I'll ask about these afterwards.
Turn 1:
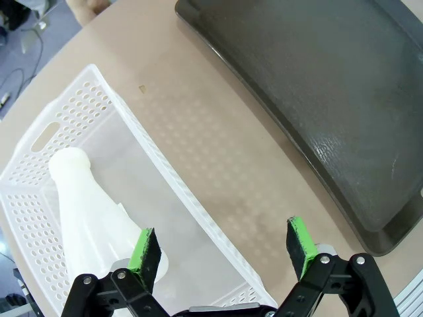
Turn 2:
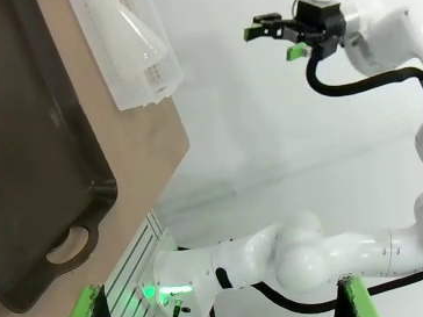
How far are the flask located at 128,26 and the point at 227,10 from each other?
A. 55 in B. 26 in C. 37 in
C
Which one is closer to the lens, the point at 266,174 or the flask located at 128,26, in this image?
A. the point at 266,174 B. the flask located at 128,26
B
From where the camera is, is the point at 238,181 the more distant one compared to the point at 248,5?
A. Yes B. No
A
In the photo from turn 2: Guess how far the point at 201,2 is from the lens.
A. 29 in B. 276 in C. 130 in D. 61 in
D
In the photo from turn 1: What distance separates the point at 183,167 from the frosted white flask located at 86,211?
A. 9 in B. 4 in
B
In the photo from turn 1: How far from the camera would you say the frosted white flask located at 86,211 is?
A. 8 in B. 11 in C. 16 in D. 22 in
A
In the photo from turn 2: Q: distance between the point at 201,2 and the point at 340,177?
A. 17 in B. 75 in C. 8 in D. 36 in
D
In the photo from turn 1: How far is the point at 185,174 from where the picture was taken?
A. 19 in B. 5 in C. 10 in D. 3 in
C
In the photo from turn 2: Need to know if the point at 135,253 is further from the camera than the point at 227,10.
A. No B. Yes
A
